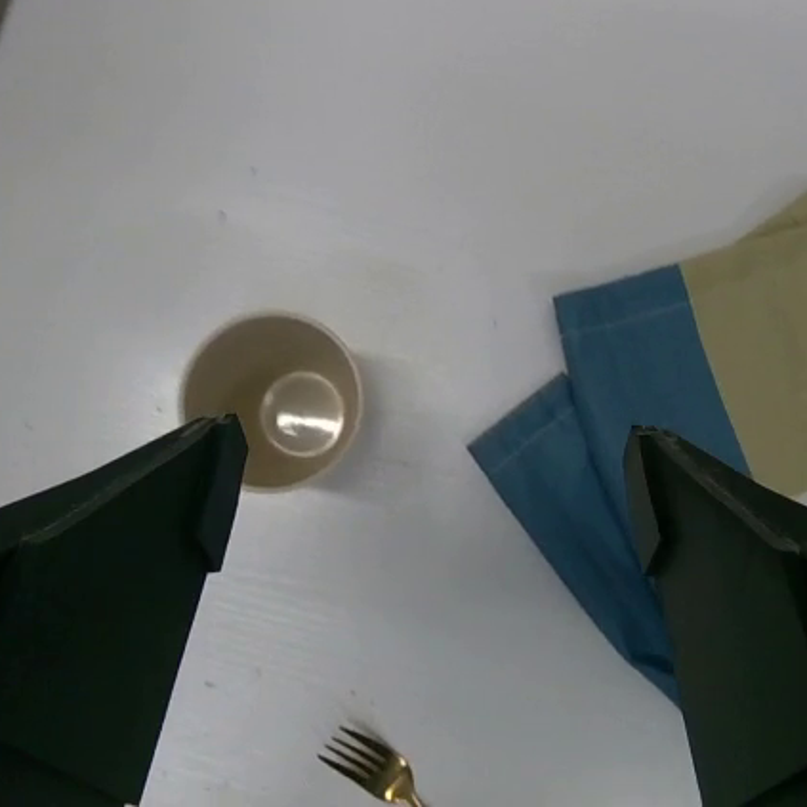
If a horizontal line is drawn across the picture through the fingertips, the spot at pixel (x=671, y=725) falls below it.
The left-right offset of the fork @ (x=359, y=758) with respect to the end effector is 4.7 centimetres to the left.
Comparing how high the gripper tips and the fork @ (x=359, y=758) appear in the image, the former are higher.
